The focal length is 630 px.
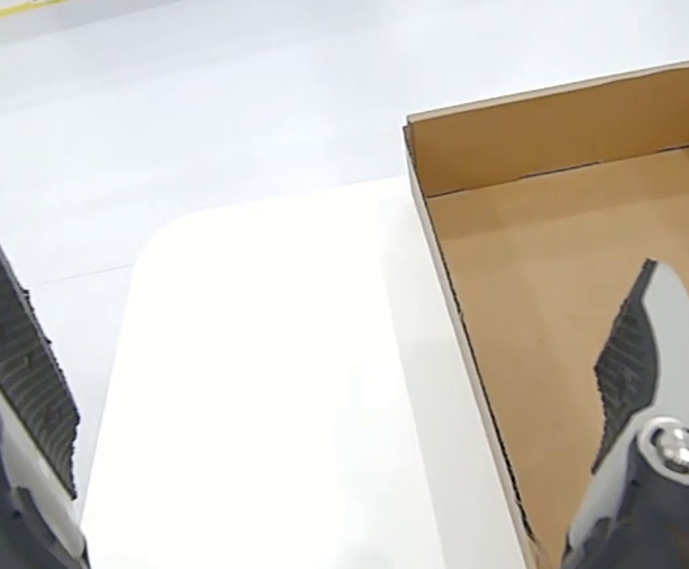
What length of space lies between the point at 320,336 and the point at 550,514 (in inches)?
5.97

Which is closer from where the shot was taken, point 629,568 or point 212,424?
point 629,568

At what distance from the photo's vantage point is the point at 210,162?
5.400 ft

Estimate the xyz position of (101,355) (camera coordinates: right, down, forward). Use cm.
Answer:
(-51.1, 15.0, 129.9)

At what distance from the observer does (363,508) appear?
30.7 cm

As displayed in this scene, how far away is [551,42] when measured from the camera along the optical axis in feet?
5.812

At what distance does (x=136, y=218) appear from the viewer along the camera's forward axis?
1550 millimetres

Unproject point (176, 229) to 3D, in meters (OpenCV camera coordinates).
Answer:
(-0.122, -0.040, 0.449)

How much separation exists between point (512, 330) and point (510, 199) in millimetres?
104

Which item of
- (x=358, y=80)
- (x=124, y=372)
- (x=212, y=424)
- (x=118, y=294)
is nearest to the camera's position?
(x=212, y=424)

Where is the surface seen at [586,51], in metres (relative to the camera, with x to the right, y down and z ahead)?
(0.677, -0.649, 1.725)

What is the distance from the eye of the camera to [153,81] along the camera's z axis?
77.19 inches

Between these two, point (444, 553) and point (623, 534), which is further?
point (444, 553)

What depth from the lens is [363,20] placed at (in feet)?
6.589

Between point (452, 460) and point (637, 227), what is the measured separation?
191mm

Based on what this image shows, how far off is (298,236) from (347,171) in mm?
1147

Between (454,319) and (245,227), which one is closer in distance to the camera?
(454,319)

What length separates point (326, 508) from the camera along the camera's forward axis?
0.309 metres

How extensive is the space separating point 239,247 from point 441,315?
5.78 inches

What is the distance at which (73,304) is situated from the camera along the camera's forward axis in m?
1.402

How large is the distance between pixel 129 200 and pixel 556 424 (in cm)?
147.0

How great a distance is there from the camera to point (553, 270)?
379 millimetres

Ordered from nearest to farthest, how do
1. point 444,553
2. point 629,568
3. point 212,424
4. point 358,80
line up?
point 629,568 → point 444,553 → point 212,424 → point 358,80
